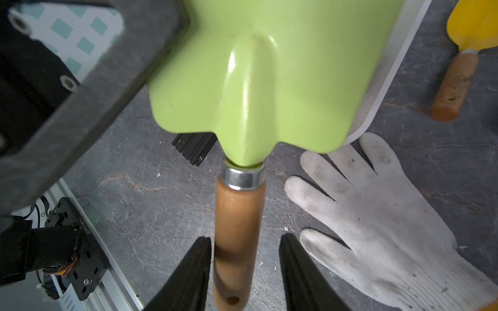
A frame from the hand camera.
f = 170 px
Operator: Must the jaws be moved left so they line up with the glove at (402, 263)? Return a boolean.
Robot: false
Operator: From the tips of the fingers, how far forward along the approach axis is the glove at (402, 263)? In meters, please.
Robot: 0.053 m
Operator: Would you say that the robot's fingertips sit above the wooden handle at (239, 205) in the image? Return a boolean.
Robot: false
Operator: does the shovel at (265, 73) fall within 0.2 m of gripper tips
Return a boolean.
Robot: true
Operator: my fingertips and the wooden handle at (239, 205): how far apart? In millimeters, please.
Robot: 37 mm
